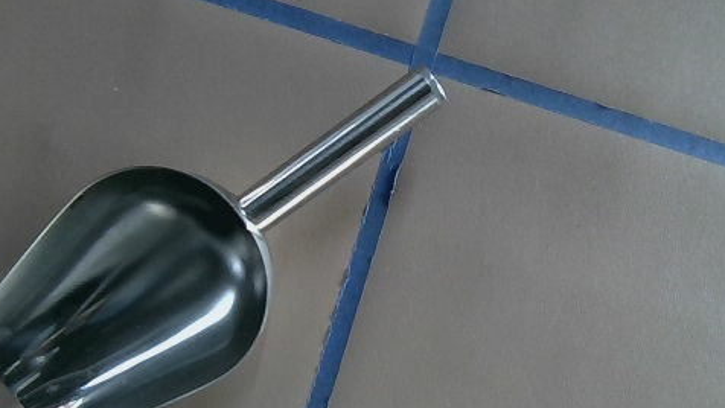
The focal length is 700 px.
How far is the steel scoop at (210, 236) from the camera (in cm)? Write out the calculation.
True span ≈ 22.9 cm
Edges: (12, 395), (416, 72)
Span in the image = √((416 − 12)² + (395 − 72)²) = 517 px
Distance from the camera = focal length × true span ÷ span in the image = 700 × 22.9 ÷ 517 = 31.0 cm
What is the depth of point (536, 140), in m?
0.338
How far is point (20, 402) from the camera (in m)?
0.336
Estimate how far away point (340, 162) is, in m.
0.287
